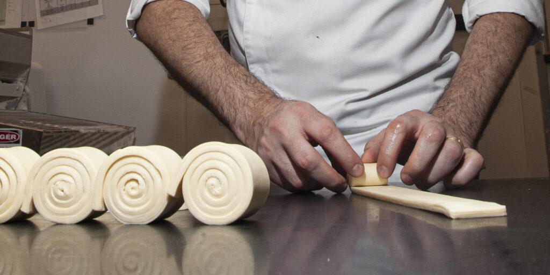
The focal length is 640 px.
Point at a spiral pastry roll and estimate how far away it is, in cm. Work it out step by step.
Location: (222, 182)
Endpoints: (172, 180), (269, 185)
Size in the image = √((269 - 172)² + (185 - 180)²) = 97 px
Actual size ≈ 10.6 cm
Depth = focal length × actual size / size in the image = 640 × 10.6 / 97 = 69.9 cm
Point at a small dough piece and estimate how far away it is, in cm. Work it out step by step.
Location: (432, 201)
Endpoints: (351, 188), (505, 213)
Size in the image = √((505 - 351)² + (213 - 188)²) = 156 px
Actual size ≈ 18.3 cm
Depth = focal length × actual size / size in the image = 640 × 18.3 / 156 = 75.1 cm
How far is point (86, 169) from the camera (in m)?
0.733
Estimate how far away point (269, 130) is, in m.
0.970
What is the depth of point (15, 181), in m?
0.753
